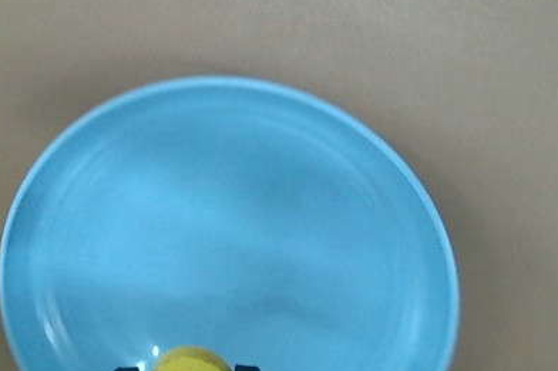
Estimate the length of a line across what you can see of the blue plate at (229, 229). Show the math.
Physical span ≈ 19.1 cm
Edges: (3, 234), (457, 286)
Span in the image = √((457 - 3)² + (286 - 234)²) = 457 px
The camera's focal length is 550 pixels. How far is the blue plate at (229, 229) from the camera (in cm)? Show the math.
Distance = focal length · physical span / span in the image = 550 · 19.1 / 457 = 23.0 cm
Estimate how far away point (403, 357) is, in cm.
24.3
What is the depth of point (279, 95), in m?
0.215
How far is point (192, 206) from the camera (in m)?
0.246
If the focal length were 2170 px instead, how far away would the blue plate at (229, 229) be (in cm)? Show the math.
Distance = focal length · physical span / span in the image = 2170 · 19.1 / 457 = 90.7 cm
